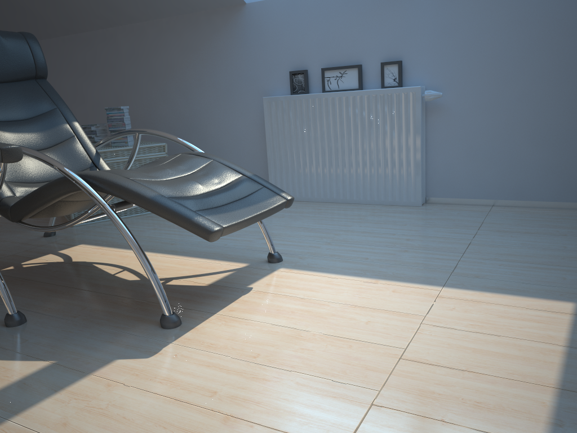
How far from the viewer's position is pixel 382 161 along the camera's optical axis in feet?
11.4

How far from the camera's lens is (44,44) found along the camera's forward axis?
4.98m

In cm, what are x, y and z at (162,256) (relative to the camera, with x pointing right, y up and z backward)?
(-67, -21, -266)

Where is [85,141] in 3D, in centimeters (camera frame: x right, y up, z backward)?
(-113, 42, -280)

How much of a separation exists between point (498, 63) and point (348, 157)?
1.12 metres

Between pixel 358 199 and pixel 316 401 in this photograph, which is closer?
pixel 316 401

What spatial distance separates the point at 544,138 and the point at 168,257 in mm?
2354

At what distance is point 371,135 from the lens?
3457mm

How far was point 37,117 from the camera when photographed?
271 centimetres

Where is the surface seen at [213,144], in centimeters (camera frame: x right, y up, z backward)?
(-64, 62, -427)

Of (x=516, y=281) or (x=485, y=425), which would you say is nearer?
(x=485, y=425)

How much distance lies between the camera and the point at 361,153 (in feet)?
11.6

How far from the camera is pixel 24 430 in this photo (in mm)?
1269

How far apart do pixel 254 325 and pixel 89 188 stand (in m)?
0.80

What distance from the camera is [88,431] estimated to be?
1.25m

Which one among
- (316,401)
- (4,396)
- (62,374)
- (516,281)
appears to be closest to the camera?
(316,401)

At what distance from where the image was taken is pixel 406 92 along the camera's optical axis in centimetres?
328

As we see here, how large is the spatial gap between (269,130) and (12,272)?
2028 mm

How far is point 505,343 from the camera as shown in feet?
5.04

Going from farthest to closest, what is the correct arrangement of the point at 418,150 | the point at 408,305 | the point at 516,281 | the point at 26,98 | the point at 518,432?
1. the point at 418,150
2. the point at 26,98
3. the point at 516,281
4. the point at 408,305
5. the point at 518,432

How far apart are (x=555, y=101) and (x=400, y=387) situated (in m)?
2.39

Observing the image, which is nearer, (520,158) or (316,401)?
(316,401)

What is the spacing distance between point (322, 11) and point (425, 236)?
1845mm
